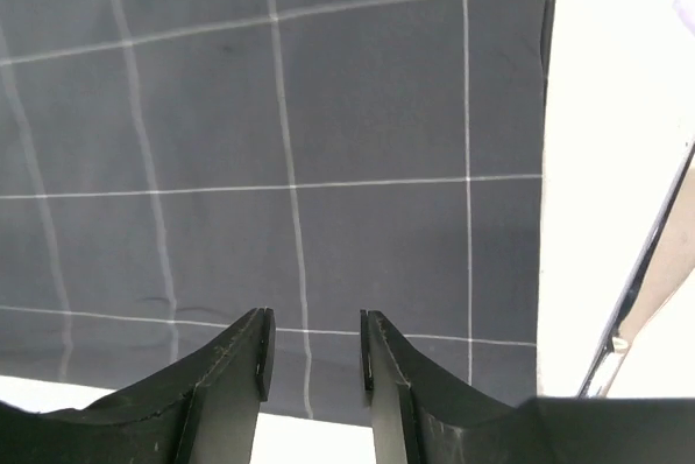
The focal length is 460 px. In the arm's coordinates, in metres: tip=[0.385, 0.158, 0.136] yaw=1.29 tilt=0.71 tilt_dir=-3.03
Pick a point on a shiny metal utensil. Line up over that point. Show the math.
Shiny metal utensil: pixel (665, 265)
Going straight down, the gripper lands at: (390, 250)
Offset right in the picture ≈ 0.136 m
Offset up in the picture ≈ 0.001 m
Picture right, in the arm's axes = (cos(yaw), sin(yaw)) = (cos(1.29), sin(1.29)) = (0.277, 0.961)
Picture up, in the arm's axes = (-sin(yaw), cos(yaw)) = (-0.961, 0.277)
Move = offset right * picture right + offset up * picture up = 0.136 * (0.277, 0.961) + 0.001 * (-0.961, 0.277) = (0.037, 0.131) m
New position = tip + move = (0.385, 0.158) + (0.037, 0.131) = (0.422, 0.289) m
Length of the move = sqrt(0.037^2 + 0.131^2) = 0.136 m
Lined up before moving (within 0.02 m)? 0.136 >= 0.02, so no
